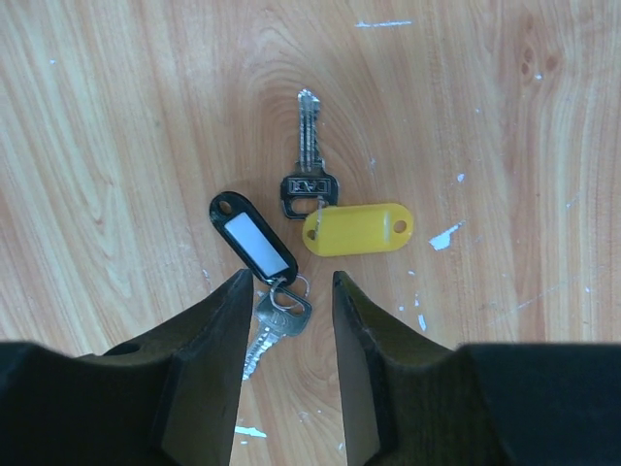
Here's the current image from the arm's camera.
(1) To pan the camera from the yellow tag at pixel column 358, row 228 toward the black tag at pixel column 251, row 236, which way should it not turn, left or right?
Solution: Right.
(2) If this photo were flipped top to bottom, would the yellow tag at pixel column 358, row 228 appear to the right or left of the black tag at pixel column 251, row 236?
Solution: Right.
